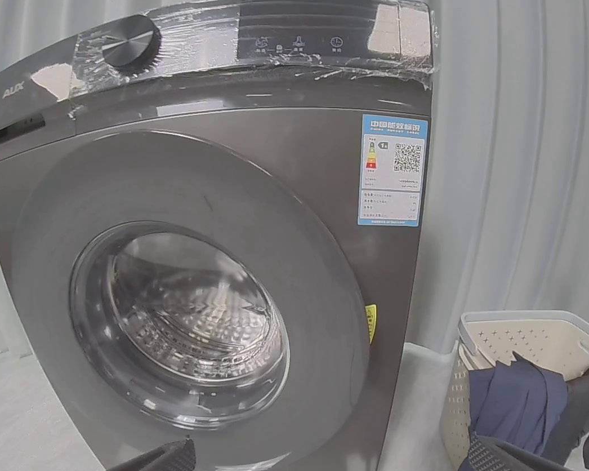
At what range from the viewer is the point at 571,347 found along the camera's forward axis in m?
0.528

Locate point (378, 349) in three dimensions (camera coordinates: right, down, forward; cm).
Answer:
(10.5, 14.2, 33.9)

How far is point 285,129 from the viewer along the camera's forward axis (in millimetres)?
280

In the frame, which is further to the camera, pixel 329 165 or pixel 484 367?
pixel 484 367

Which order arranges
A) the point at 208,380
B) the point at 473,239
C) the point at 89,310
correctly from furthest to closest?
the point at 473,239 → the point at 208,380 → the point at 89,310

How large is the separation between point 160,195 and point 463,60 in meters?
0.918

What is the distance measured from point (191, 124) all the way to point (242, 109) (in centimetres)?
5.2

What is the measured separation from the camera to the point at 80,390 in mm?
353

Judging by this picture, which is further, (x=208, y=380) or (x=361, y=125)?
(x=208, y=380)

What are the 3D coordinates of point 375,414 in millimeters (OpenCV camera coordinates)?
(117, 263, 369)

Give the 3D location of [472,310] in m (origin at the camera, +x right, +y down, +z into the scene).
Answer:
(0.661, 0.260, 0.943)

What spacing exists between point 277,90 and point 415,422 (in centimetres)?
83.9

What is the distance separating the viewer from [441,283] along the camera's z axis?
0.909 metres

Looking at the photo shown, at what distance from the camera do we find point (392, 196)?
0.293 metres

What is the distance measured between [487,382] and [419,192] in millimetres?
371

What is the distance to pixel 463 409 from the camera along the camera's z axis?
19.75 inches

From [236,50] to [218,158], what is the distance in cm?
10.9

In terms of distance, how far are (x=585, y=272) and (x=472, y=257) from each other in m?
0.576

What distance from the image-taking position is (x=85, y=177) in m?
0.269

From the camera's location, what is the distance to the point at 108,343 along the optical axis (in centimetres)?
38.9

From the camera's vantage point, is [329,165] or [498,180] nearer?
[329,165]

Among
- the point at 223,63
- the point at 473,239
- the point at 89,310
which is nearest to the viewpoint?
the point at 223,63

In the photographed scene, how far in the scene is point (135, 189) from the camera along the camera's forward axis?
27.1 cm
